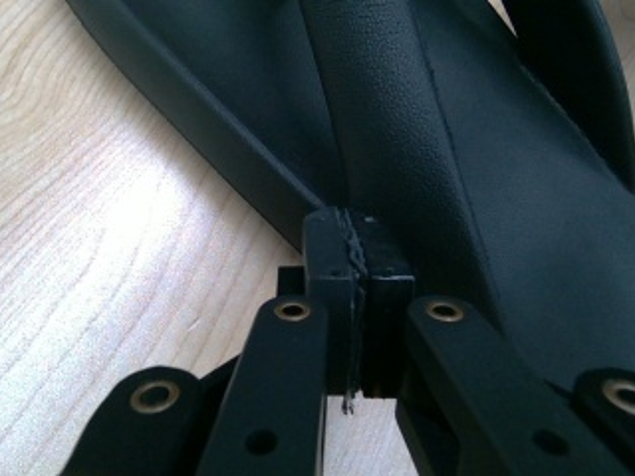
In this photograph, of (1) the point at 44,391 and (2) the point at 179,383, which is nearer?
(2) the point at 179,383

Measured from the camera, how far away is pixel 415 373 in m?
0.075

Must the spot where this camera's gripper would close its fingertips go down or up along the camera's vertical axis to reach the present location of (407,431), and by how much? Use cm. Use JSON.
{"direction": "down", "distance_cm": 2.8}

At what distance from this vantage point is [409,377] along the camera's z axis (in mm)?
77

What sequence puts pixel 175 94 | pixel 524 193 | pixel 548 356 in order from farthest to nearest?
pixel 524 193, pixel 548 356, pixel 175 94

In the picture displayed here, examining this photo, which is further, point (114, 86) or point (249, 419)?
point (114, 86)

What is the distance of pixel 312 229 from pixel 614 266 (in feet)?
0.399

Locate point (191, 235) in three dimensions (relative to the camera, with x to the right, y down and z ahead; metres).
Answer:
(-0.036, -0.001, 0.120)

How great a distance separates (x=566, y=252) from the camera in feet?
0.476

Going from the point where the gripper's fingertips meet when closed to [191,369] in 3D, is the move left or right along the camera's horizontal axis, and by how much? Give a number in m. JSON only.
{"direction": "left", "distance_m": 0.038}

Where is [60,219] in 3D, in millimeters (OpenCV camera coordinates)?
(-69, -5, 111)

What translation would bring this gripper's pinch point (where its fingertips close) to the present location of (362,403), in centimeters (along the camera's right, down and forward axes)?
(0.8, 4.1, 1.0)

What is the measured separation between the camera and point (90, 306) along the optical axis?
108mm

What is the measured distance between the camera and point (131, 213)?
117 millimetres

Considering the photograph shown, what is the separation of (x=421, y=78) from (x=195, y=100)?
0.050 metres

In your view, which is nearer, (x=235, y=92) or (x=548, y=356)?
(x=235, y=92)

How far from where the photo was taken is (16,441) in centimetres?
9.6

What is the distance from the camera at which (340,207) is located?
0.100 m

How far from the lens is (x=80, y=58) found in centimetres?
12.4

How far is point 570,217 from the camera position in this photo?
154 mm

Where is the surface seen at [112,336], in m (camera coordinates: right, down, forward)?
(-0.053, 0.025, 0.108)

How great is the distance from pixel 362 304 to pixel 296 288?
17mm

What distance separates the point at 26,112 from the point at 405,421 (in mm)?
125

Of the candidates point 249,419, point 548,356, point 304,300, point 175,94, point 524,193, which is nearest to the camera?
point 249,419

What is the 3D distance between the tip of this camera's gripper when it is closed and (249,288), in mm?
27

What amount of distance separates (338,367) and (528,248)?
0.089m

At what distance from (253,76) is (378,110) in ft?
0.137
